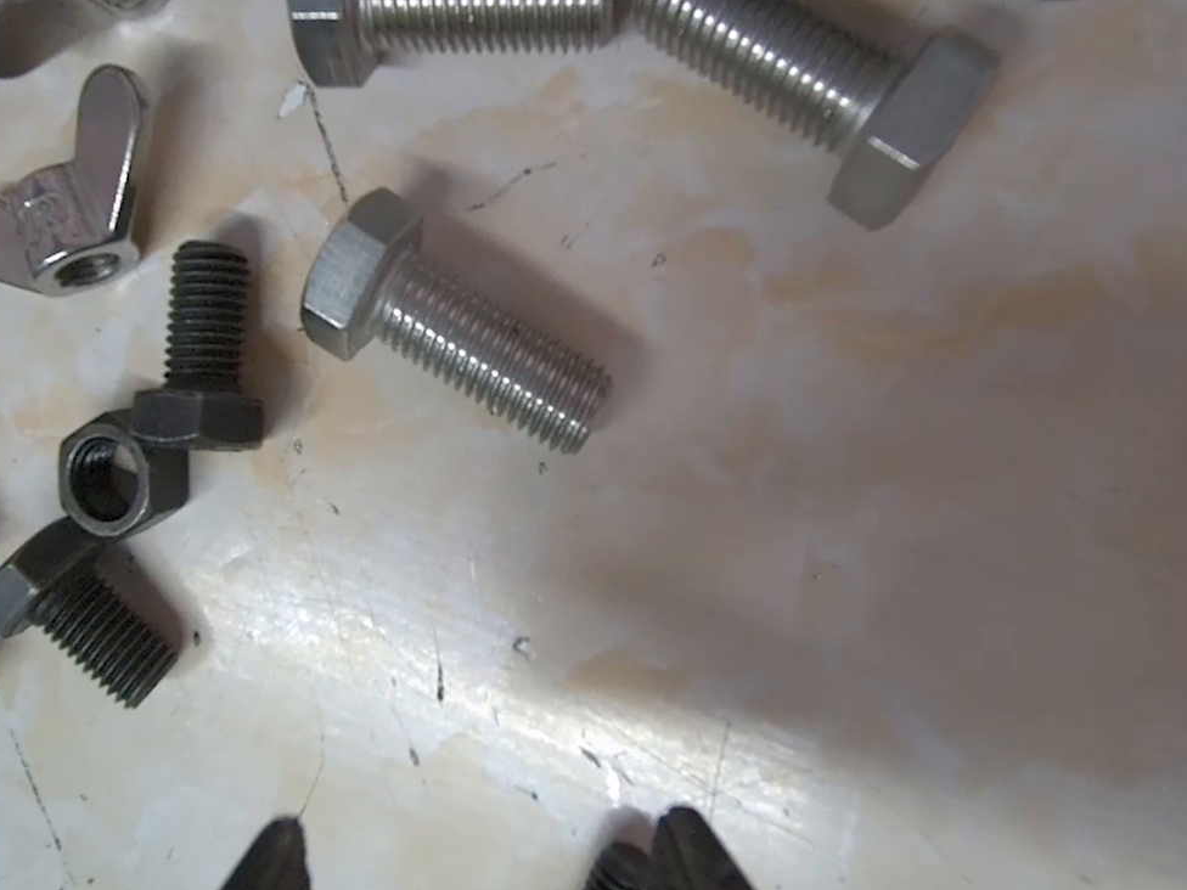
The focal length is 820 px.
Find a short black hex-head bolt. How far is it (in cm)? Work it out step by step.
Pixel: (198, 413)
Edge pixels: (198, 241), (198, 449)
Apparent size = 449 - 241 = 208 px
Physical size ≈ 3.5 cm
Depth = focal length * physical size / apparent size = 820 * 3.5 / 208 = 13.8 cm
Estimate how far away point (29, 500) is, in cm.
17.1
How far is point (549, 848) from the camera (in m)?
0.150
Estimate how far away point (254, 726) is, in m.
0.162
